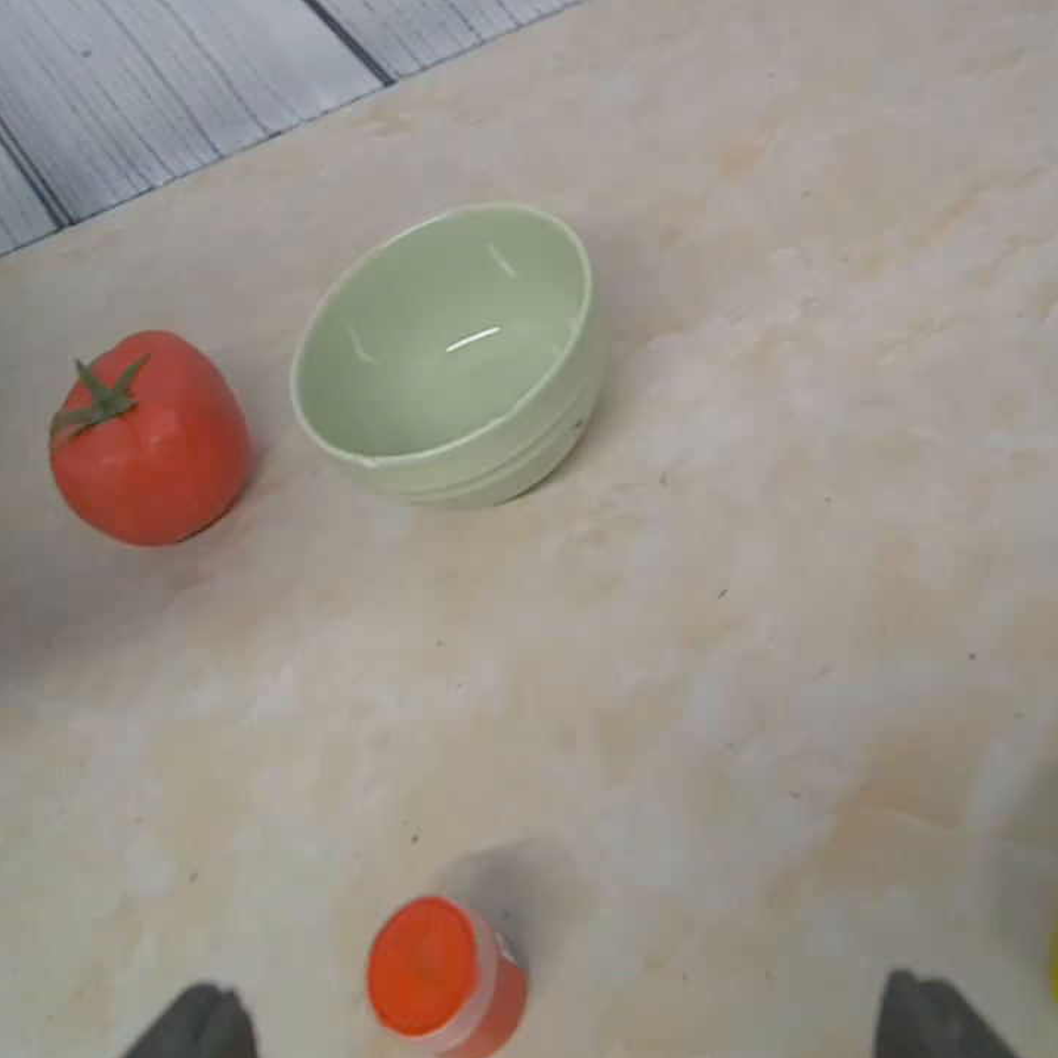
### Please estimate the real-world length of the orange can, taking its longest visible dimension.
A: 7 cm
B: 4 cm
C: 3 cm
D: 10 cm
B

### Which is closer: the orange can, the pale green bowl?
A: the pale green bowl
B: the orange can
B

